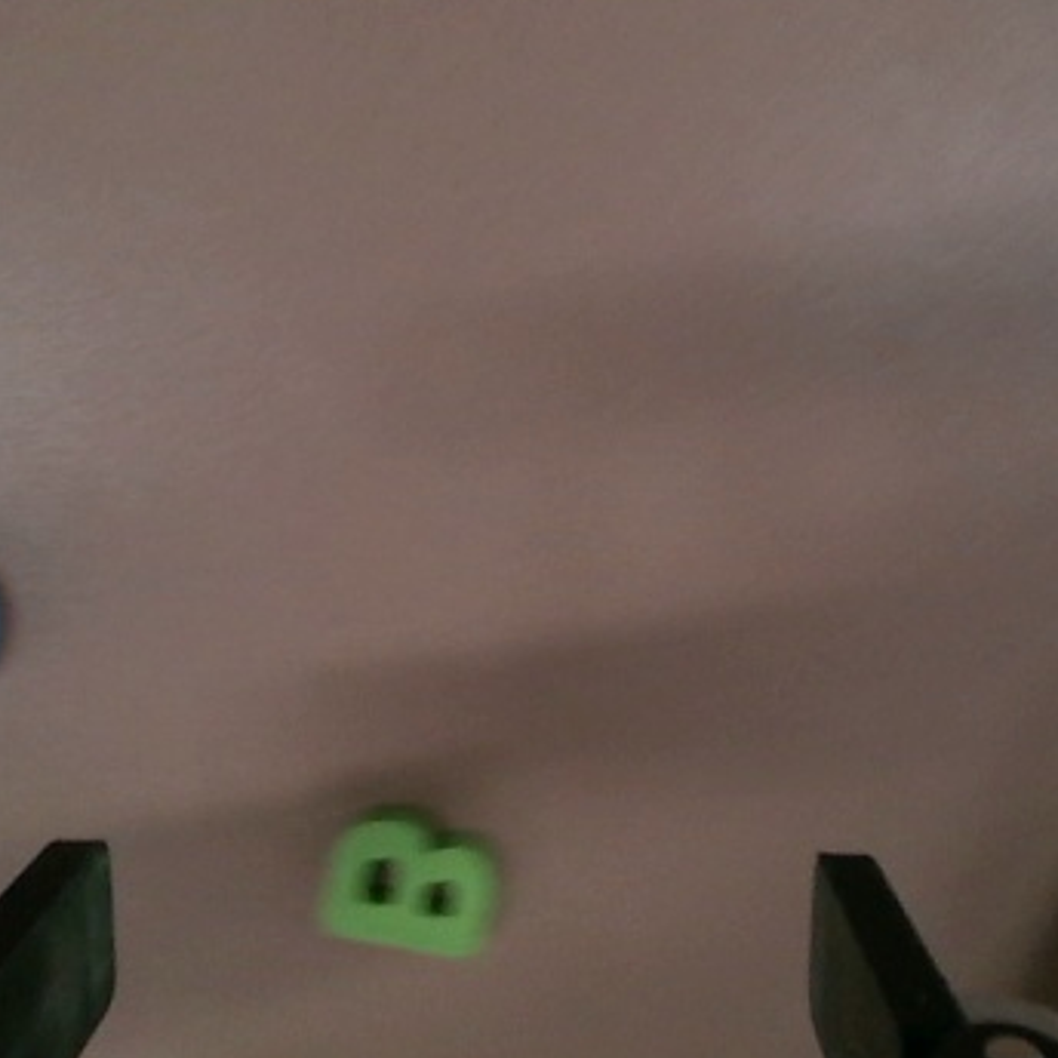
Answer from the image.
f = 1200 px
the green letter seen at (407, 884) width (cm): 2.4
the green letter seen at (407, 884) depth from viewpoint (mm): 237
